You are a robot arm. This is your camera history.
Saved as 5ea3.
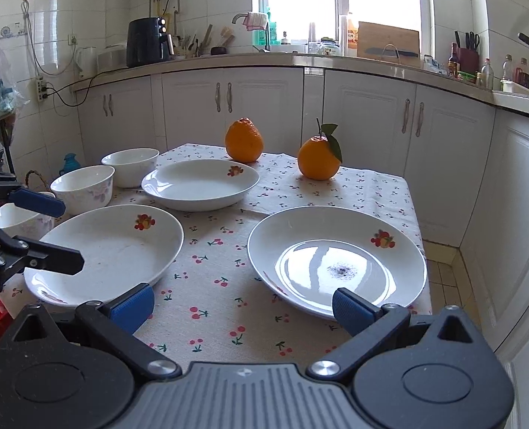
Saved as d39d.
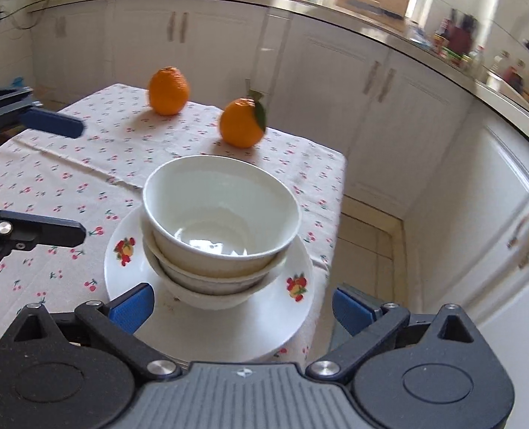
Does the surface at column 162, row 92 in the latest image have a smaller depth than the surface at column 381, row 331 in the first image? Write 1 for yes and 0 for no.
0
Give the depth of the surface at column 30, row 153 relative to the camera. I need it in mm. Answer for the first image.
roughly 1302 mm
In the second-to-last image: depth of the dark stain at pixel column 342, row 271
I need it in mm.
roughly 274 mm
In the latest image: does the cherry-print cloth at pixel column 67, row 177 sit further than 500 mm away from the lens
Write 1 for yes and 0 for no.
0
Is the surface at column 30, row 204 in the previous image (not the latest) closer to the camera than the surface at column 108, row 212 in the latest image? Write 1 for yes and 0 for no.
1
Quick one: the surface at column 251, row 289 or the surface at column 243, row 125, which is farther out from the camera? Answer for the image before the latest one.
the surface at column 243, row 125
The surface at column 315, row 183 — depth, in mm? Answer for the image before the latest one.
roughly 498 mm
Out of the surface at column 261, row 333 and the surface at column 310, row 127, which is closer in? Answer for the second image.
the surface at column 261, row 333
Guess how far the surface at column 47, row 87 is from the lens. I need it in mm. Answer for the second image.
roughly 1302 mm
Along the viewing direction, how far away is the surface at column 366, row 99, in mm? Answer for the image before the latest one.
roughly 1003 mm
